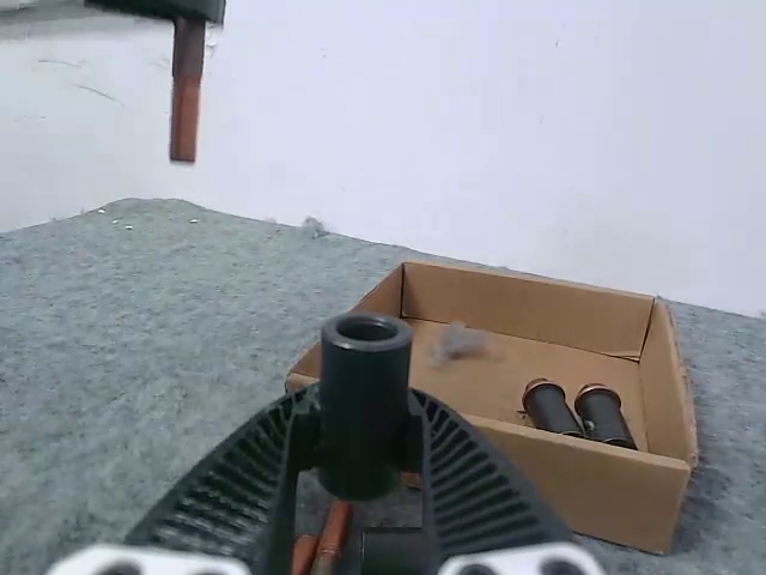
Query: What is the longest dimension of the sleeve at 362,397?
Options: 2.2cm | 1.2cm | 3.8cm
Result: 3.8cm
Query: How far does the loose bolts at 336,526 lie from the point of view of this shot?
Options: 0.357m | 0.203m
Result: 0.203m
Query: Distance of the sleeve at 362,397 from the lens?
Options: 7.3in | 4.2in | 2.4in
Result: 4.2in
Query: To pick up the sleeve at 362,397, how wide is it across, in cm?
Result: 1.8cm.
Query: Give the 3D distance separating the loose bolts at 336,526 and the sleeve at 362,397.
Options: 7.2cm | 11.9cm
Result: 11.9cm
